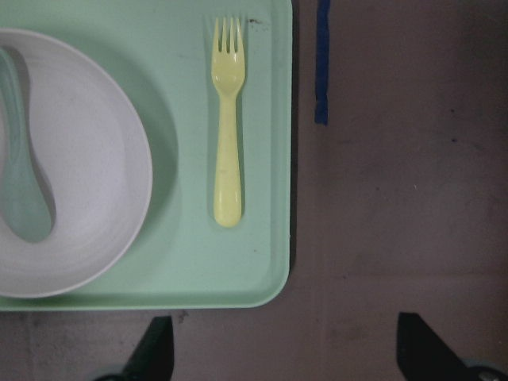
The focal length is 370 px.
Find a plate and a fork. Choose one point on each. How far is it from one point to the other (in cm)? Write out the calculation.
Plate: pixel (90, 148), depth ~ 28.9 cm
Fork: pixel (228, 61), depth ~ 28.2 cm
Gap in the image plane ~ 12.7 cm
Depth gap = 28.9 - 28.2 = 0.7 cm
Total distance = sqrt(gap in the image plane**2 + depth gap**2) = sqrt(12.7**2 + 0.7**2) = 12.7 cm
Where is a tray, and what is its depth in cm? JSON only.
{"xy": [186, 262], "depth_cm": 30.7}
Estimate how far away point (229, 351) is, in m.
0.321
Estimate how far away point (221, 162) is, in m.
0.292
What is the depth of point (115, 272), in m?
0.306
